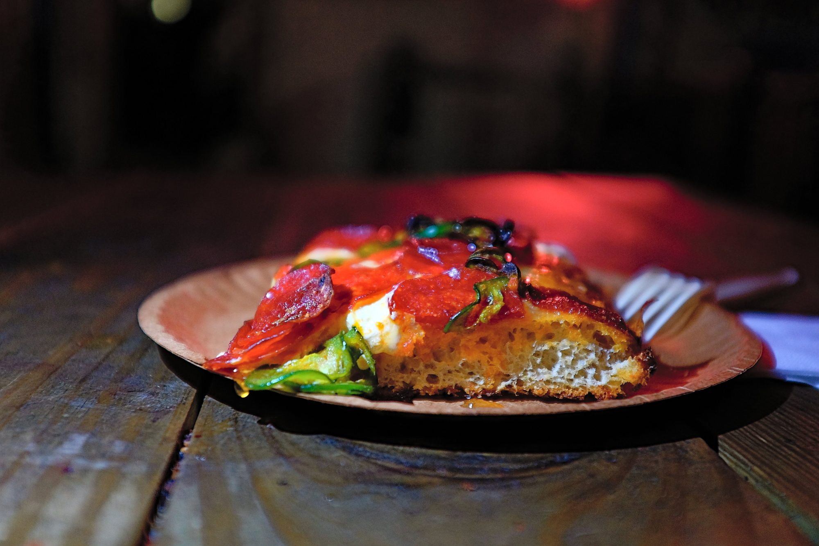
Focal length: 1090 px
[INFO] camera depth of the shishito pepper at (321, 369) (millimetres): 349
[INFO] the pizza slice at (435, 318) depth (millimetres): 361
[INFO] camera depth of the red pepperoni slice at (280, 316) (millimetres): 368
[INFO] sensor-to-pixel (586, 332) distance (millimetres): 368
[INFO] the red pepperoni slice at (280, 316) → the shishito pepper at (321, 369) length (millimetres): 29
